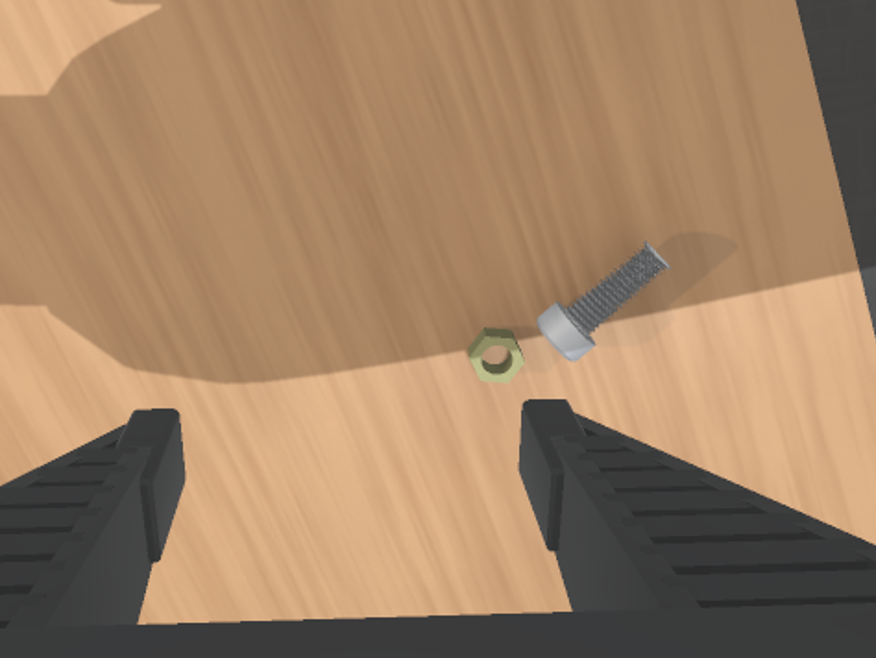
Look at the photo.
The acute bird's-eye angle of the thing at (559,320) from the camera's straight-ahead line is 49 degrees.
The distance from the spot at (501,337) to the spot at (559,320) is 21 mm.
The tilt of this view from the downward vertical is 21 degrees.
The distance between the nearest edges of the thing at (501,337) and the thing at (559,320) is 9 mm.
